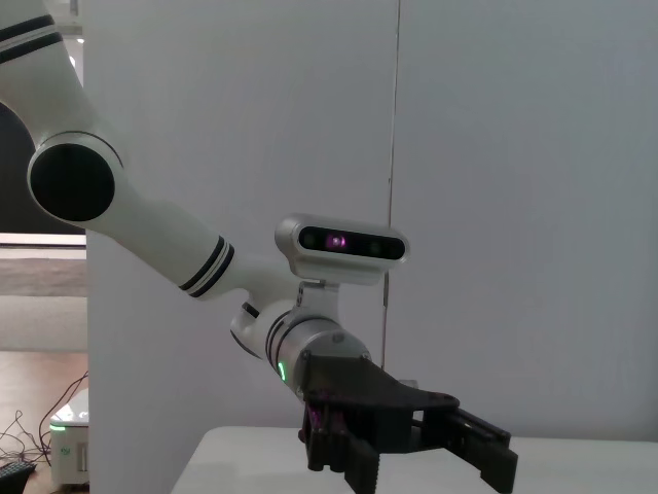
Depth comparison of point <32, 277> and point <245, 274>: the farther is point <32, 277>.
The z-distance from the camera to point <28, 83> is 438 millimetres.
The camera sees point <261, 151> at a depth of 772 millimetres.
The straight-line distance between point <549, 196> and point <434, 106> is 183 millimetres.
